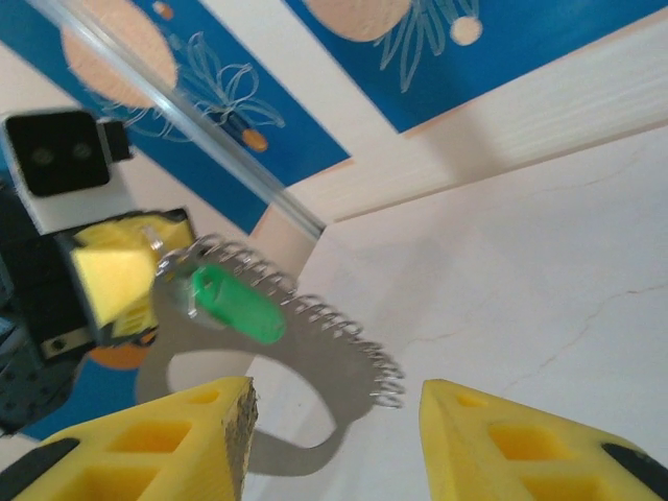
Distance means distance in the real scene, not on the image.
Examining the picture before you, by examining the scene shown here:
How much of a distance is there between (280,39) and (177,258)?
57.3cm

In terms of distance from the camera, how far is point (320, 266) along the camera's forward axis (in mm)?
890

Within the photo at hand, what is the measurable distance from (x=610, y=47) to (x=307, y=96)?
439 millimetres

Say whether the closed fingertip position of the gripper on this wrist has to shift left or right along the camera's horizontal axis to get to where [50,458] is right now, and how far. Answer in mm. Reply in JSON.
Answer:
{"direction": "left", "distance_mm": 42}

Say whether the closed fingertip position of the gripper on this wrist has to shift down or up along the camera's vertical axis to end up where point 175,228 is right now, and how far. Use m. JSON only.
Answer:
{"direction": "up", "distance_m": 0.044}

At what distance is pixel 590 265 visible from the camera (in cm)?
43.3

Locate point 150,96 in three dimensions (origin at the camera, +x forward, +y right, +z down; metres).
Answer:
(0.848, -0.377, -0.321)

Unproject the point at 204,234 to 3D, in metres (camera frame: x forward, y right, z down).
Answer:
(0.889, -0.277, -0.035)

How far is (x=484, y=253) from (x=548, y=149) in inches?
7.21

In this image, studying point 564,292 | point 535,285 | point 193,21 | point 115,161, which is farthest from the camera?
point 193,21

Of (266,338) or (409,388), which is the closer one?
(266,338)

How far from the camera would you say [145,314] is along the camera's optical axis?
184 mm

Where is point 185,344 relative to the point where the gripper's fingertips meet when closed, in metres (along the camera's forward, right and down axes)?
(0.072, -0.061, 0.005)

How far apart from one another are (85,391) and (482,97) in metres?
0.809

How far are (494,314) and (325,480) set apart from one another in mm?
293

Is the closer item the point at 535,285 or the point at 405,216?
the point at 535,285

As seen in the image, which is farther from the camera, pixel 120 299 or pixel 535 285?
pixel 535 285

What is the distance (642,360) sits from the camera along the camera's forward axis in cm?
34.4

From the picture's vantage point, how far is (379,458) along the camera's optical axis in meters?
0.473

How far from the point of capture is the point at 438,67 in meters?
0.558

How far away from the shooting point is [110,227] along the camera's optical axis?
0.203m

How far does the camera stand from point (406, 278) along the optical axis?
2.135 feet

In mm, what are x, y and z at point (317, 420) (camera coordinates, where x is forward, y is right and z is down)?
(591, -20, 245)

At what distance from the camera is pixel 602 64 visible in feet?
1.528

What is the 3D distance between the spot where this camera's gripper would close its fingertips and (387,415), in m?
0.448

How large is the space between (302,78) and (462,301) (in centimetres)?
44.1

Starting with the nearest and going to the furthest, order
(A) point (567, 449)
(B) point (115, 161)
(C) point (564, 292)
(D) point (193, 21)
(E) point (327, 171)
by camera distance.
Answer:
(A) point (567, 449) < (B) point (115, 161) < (C) point (564, 292) < (D) point (193, 21) < (E) point (327, 171)
